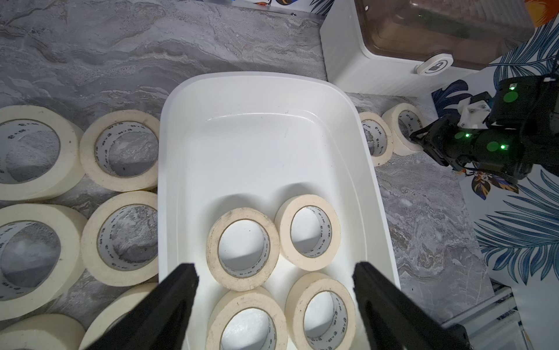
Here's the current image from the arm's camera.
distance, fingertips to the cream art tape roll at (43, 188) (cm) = 32.9
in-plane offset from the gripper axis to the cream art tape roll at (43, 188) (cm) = 29.1 left, then 4.9 down
